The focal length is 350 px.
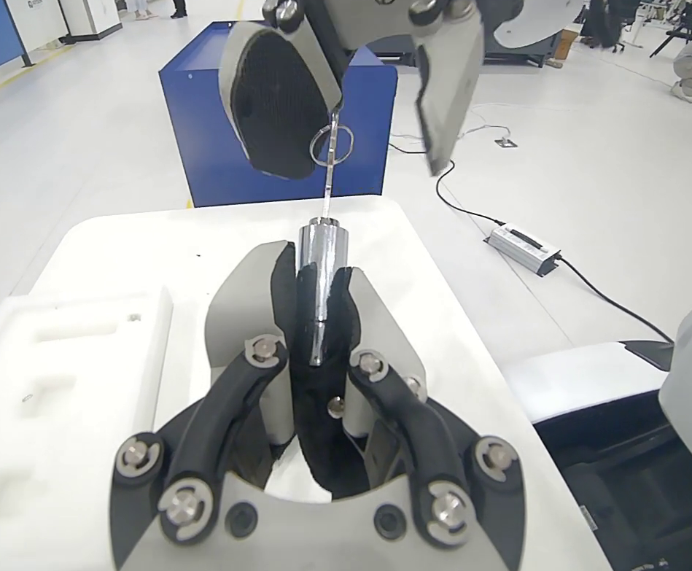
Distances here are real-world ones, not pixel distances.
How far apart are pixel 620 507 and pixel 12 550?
82.0 cm

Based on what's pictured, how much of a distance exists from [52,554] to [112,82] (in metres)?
4.252

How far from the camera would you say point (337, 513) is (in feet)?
0.202

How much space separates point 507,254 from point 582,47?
18.811ft

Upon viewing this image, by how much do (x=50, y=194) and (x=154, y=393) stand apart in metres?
2.023

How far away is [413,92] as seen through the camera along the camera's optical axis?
3.168 metres

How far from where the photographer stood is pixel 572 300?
1378 mm

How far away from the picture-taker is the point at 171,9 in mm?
5719

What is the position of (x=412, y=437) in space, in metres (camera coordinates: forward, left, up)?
(0.071, -0.013, -0.030)

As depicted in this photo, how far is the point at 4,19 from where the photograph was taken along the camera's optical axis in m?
3.205

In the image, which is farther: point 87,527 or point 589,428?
point 589,428

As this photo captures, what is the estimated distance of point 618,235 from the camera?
1.732 m

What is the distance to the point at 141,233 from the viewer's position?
563mm

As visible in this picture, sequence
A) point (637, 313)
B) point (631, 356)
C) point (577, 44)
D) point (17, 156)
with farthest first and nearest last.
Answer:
point (577, 44) > point (17, 156) > point (637, 313) > point (631, 356)

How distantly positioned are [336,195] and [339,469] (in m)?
0.670

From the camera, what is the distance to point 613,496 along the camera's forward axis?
60.8cm

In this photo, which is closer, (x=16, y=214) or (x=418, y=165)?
(x=16, y=214)

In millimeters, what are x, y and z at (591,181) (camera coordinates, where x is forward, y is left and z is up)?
(2115, -1466, 617)

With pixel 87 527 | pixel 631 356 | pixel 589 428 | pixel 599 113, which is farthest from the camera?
pixel 599 113

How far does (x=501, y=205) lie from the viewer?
185.9cm

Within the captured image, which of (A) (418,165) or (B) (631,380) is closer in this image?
(B) (631,380)

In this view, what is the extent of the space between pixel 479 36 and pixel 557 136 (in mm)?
3068

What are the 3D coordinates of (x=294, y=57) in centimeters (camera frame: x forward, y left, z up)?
(14.1, 2.2, 9.6)
